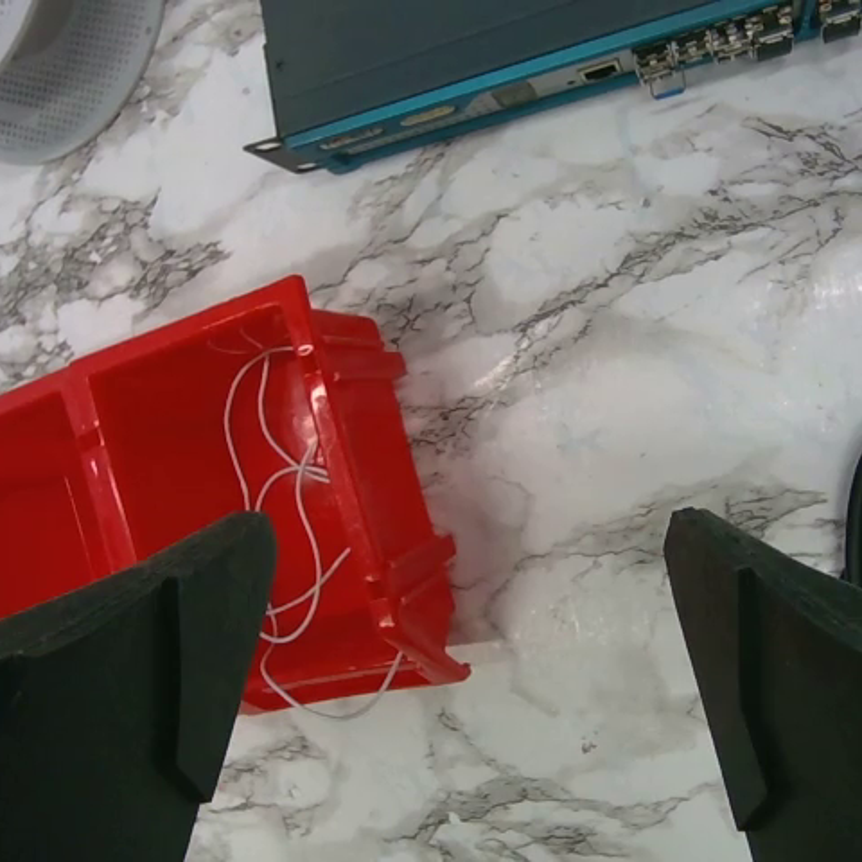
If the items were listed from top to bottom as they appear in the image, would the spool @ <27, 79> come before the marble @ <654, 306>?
yes
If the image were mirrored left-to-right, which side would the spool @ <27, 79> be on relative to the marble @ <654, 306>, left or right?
right
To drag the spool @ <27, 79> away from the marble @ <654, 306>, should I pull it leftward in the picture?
yes
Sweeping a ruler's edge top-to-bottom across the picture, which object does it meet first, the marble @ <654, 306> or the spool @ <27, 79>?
the spool
